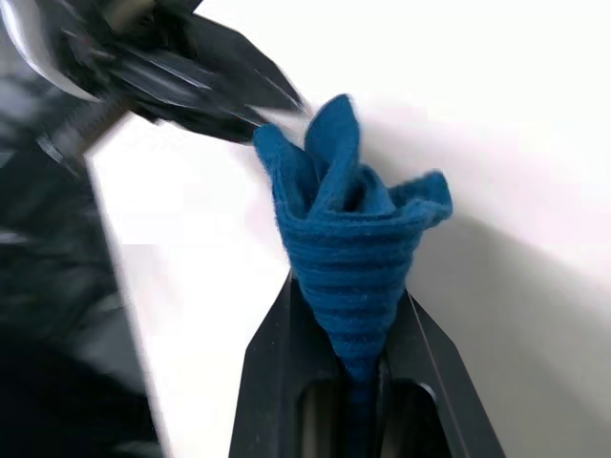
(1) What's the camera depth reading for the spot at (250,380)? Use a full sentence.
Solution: In this image, the depth of the spot at (250,380) is roughly 5.6 centimetres.
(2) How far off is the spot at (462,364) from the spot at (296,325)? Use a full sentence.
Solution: Measured point to point, the spot at (296,325) and the spot at (462,364) are 2.8 centimetres apart.
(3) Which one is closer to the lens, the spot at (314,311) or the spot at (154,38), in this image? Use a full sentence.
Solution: Of the spot at (314,311) and the spot at (154,38), the camera is closer to the spot at (314,311).
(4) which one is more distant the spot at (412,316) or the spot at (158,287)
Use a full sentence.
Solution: Between the spot at (412,316) and the spot at (158,287), the more distant from the lens is the spot at (158,287).
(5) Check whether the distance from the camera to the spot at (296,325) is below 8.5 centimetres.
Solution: yes
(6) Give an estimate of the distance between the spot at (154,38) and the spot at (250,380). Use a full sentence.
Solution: The actual distance between the spot at (154,38) and the spot at (250,380) is close to 12.6 centimetres.
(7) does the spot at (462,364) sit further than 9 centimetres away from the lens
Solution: no
